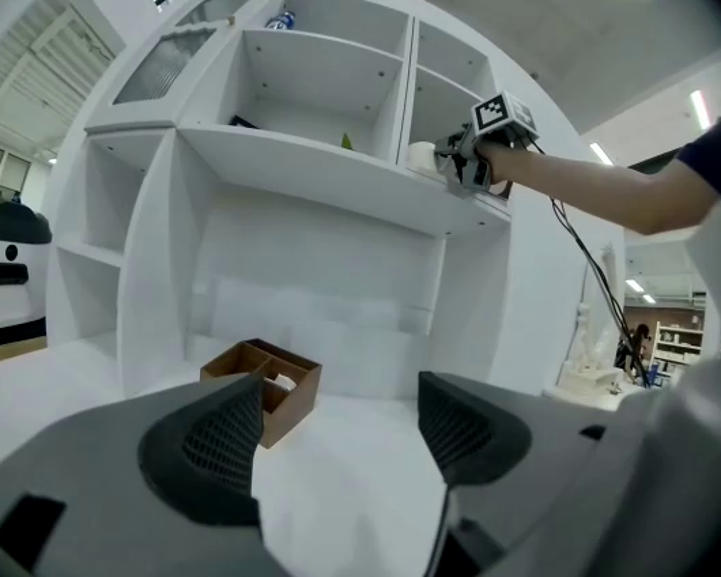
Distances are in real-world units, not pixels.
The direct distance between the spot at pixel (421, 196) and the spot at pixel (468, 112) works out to 0.338 m.
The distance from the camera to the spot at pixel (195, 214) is 0.366 m.
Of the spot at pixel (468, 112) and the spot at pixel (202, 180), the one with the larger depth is the spot at pixel (468, 112).
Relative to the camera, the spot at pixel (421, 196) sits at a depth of 0.390 m.
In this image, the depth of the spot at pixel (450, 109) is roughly 0.427 m.
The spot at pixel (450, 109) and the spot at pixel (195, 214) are 0.709 m apart.
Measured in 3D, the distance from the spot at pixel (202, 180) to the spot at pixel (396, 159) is 0.424 m.
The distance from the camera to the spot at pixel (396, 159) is 0.322 m.
